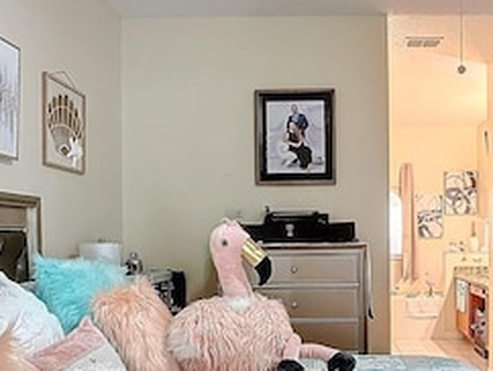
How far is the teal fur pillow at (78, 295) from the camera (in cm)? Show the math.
Endpoints: (34, 279), (127, 279)
True size: about 32.4 cm
Apparent size = 127 - 34 = 93 px
Focal length: about 620 px
Distance from the camera = focal length * true size / apparent size = 620 * 32.4 / 93 = 216.0 cm
